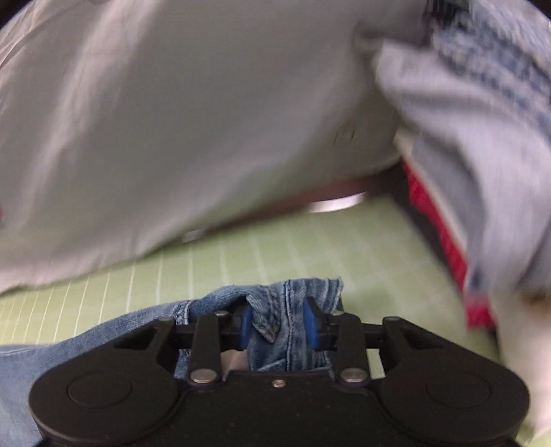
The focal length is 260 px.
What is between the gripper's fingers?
A bunched-up piece of blue denim is between the fingers.
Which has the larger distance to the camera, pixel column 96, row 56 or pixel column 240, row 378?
pixel column 96, row 56
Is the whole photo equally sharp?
No, the denim near the gripper is fairly sharp, but the fabric at the right and in the background is blurry.
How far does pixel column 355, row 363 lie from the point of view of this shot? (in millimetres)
~60 millimeters
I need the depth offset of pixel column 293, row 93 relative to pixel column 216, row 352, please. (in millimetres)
~132 millimeters
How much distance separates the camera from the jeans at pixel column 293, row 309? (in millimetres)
~133 millimeters
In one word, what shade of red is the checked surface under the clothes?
It's green.
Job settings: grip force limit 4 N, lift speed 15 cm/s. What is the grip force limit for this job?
The grip force limit is 4 N.
